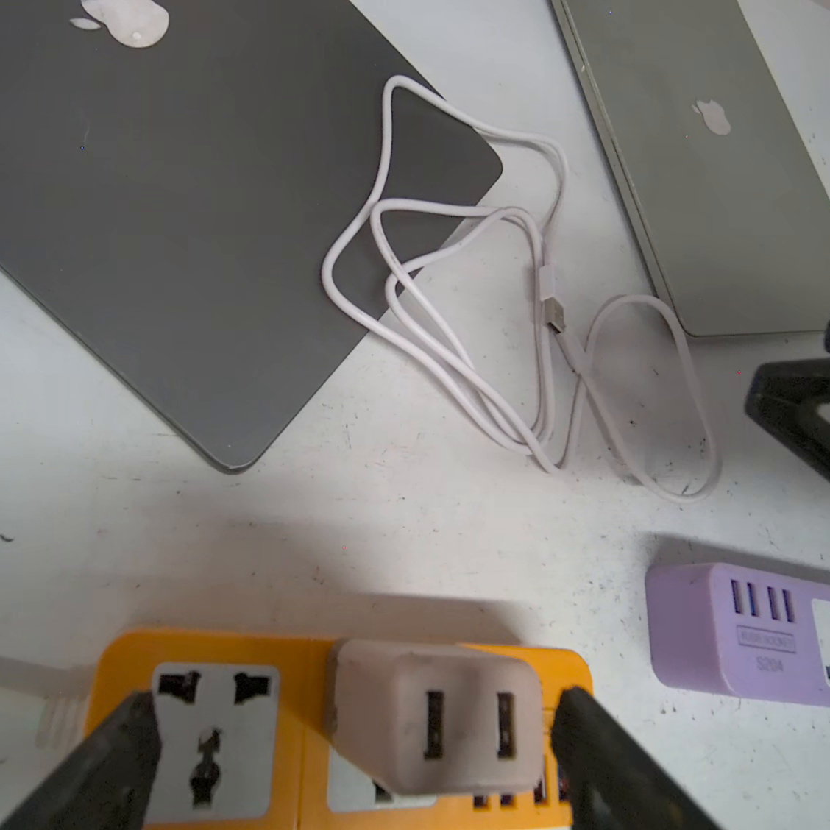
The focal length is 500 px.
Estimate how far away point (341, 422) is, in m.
0.198
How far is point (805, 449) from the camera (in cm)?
11.3
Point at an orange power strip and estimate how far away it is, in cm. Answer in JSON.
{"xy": [301, 823], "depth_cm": 13.0}
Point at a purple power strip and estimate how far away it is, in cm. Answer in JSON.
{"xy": [752, 633], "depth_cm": 20.2}
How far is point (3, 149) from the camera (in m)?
0.171
